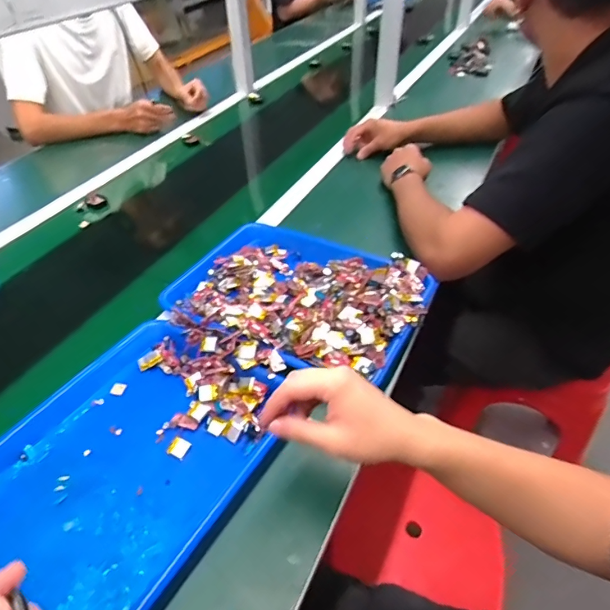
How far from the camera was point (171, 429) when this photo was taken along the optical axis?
0.481 m

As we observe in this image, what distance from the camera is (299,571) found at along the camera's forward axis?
1.271 ft

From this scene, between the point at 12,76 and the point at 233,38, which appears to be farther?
the point at 233,38

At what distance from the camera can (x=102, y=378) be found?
537 mm

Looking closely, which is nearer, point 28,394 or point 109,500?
point 109,500

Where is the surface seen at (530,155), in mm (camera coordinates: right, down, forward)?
(342, -228, 724)

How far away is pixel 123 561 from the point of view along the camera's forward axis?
382 millimetres

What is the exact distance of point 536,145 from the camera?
0.708 meters

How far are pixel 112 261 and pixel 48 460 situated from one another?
131.6 cm

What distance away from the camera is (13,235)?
776 millimetres

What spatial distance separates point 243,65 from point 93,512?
4.003ft

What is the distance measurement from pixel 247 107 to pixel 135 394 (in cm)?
104.5

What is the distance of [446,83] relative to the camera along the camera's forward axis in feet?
4.715

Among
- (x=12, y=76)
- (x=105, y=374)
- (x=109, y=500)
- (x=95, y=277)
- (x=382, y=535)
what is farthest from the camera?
(x=95, y=277)

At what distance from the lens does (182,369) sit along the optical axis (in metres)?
0.540

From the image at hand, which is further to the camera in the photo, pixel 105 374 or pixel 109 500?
pixel 105 374

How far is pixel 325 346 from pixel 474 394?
606 millimetres

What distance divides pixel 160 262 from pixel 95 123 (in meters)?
0.497

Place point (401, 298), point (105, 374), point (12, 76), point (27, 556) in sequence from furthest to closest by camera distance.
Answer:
point (12, 76) > point (401, 298) > point (105, 374) > point (27, 556)

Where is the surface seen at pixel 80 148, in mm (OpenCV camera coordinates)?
(-587, -404, 1141)

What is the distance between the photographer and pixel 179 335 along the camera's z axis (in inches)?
22.29

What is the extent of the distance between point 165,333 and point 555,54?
2.158 ft

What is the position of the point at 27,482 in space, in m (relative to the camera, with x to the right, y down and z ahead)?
(-0.286, 0.183, 0.434)
